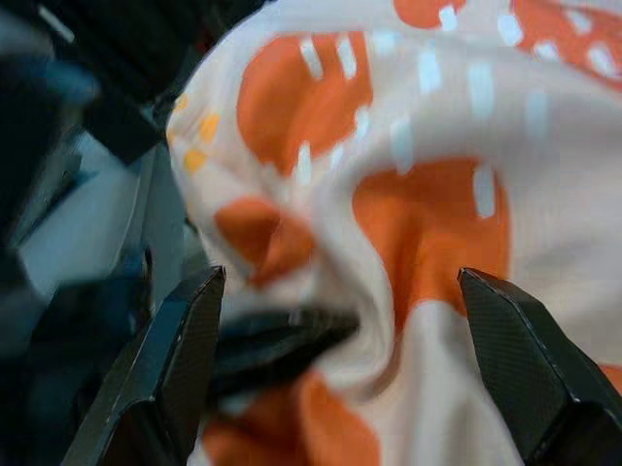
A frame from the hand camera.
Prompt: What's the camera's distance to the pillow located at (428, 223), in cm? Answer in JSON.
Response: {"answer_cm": 11.5}

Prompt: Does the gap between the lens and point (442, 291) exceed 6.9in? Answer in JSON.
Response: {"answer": false}

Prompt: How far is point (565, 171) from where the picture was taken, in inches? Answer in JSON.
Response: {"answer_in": 4.0}

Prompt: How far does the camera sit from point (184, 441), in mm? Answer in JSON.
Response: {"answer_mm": 77}

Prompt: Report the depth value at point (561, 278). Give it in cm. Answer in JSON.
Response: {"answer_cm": 10.1}

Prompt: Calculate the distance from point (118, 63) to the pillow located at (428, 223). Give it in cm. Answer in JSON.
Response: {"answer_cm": 92.9}

